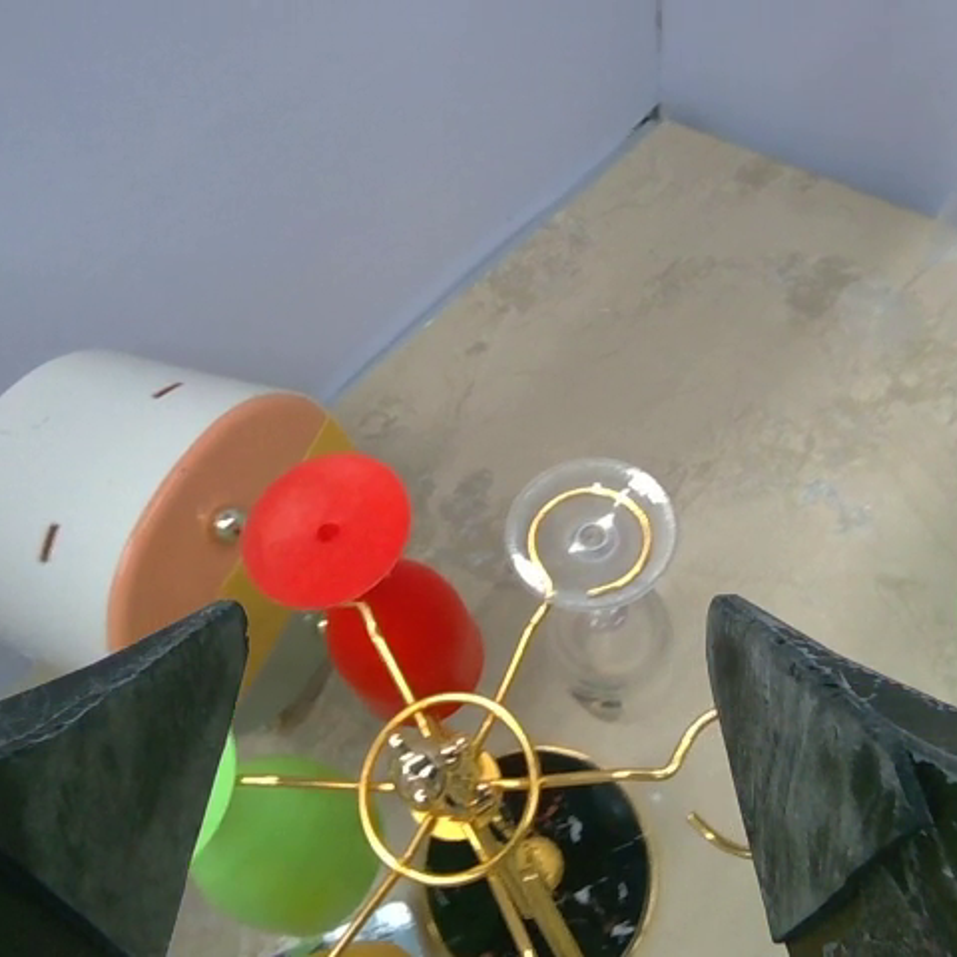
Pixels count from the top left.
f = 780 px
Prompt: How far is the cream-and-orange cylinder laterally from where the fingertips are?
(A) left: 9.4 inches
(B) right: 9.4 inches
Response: (A)

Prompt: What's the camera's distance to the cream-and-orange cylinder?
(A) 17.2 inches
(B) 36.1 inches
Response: (A)

